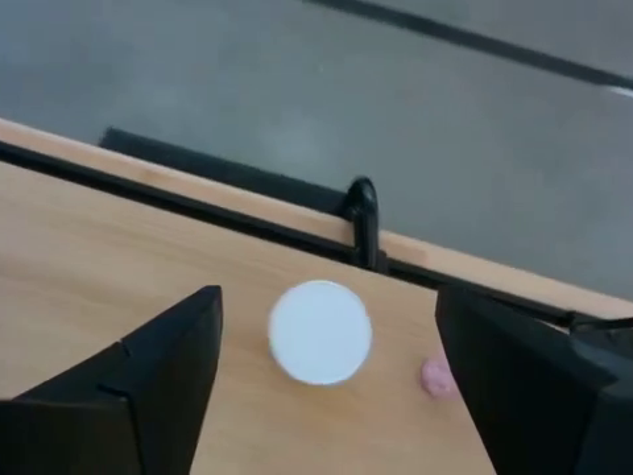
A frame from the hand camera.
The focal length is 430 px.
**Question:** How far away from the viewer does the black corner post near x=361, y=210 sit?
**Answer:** ~29.5 cm

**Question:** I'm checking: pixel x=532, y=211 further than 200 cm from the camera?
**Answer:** no

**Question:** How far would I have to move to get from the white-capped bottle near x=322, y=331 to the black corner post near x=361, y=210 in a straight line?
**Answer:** ~12.6 cm

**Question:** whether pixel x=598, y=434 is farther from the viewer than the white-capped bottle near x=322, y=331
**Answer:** no

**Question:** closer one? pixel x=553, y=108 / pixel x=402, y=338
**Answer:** pixel x=402, y=338

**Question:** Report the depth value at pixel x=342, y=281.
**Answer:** ~26.3 cm

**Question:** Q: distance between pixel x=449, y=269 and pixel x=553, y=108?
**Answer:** ~137.2 cm

